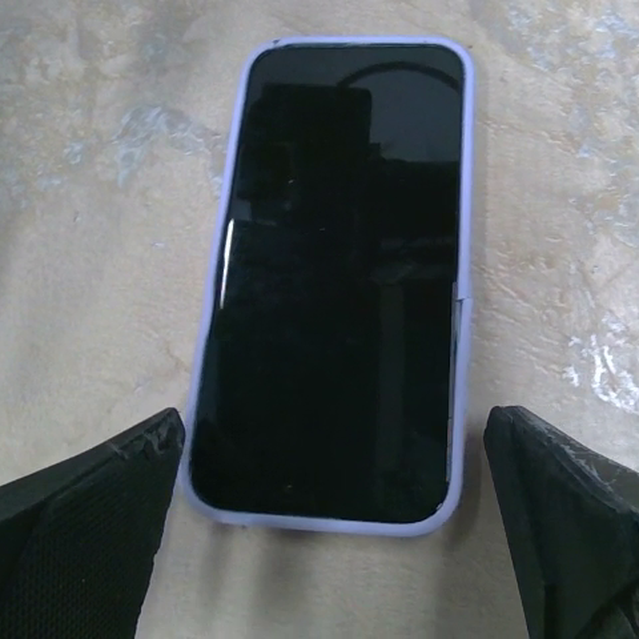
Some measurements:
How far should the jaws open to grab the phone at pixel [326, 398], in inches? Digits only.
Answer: 3.1
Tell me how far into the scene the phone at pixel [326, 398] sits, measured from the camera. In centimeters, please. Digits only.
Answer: 15.9
